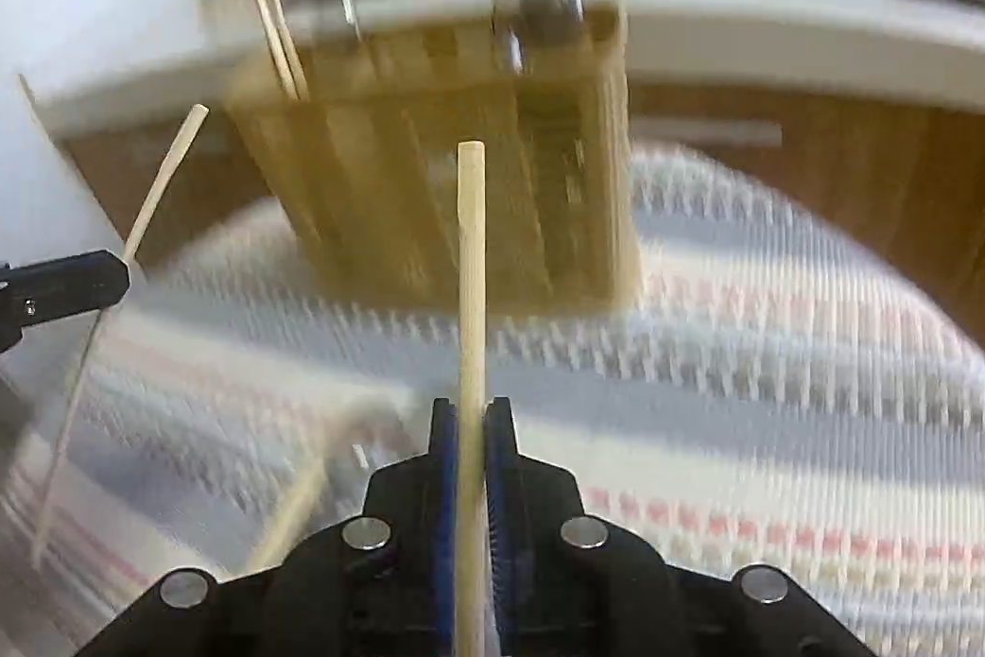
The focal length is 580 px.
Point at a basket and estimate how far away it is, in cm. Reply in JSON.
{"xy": [360, 158], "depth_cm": 25.8}
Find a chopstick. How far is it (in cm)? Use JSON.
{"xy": [471, 546], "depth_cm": 11.8}
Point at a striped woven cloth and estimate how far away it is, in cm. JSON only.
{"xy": [781, 406], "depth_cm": 23.8}
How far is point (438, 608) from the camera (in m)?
0.070
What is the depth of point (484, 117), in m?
0.225
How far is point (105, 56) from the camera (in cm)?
57.8
